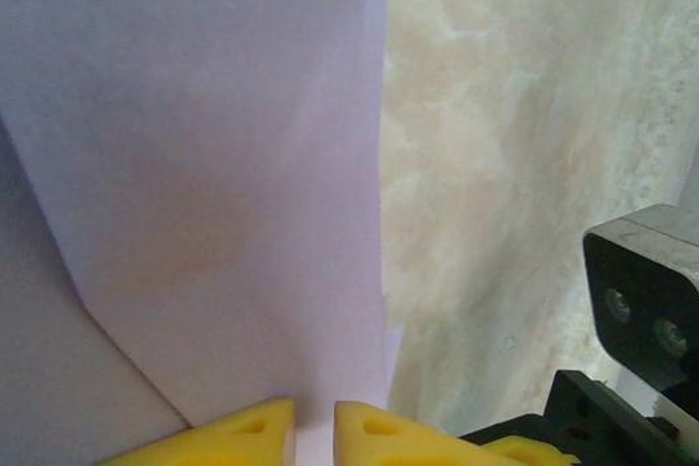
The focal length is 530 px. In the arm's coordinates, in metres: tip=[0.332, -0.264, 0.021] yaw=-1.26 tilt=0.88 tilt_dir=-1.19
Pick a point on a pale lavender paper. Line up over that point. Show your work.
Pale lavender paper: at (180, 60)
Where the gripper would land: (291, 412)
Gap right in the picture ≈ -0.017 m
Gap up in the picture ≈ 0.063 m
Picture right, in the arm's axes = (cos(yaw), sin(yaw)) = (cos(-1.26), sin(-1.26)) = (0.306, -0.952)
Picture up, in the arm's axes = (-sin(yaw), cos(yaw)) = (0.952, 0.306)
Move = gap right × picture right + gap up × picture up = -0.017 × (0.306, -0.952) + 0.063 × (0.952, 0.306) = (0.055, 0.035) m
New position = tip + move = (0.332, -0.264) + (0.055, 0.035) = (0.387, -0.229) m
Length of the move = √(0.055² + 0.035²) = 0.065 m
Lined up already (within 0.02 m)? 0.065 ≥ 0.02, so no
